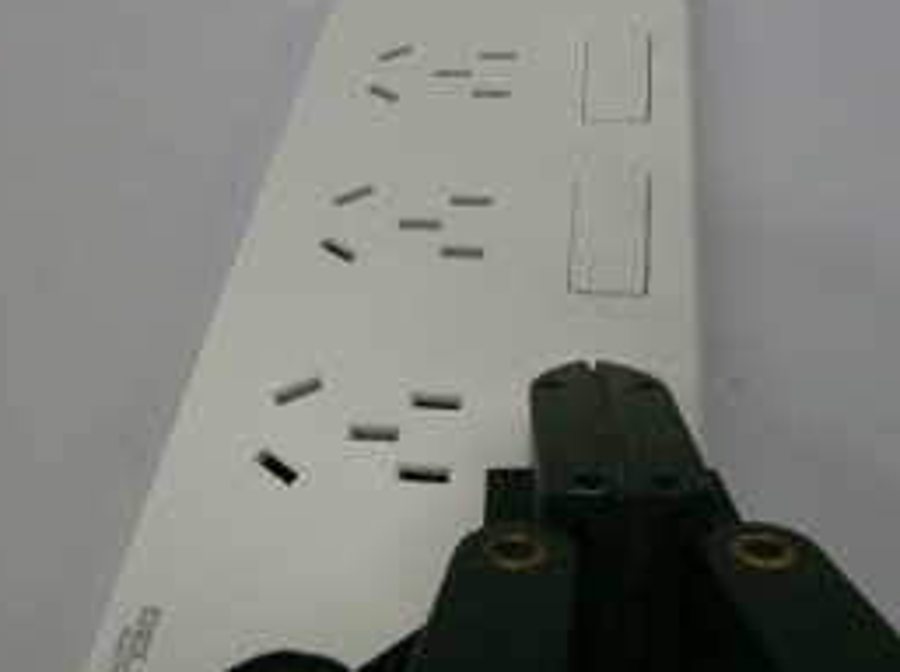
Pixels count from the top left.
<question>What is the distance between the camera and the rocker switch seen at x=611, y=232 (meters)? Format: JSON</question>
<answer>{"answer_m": 0.139}</answer>
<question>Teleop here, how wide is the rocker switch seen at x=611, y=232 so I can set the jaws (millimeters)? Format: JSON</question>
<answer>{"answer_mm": 14}</answer>
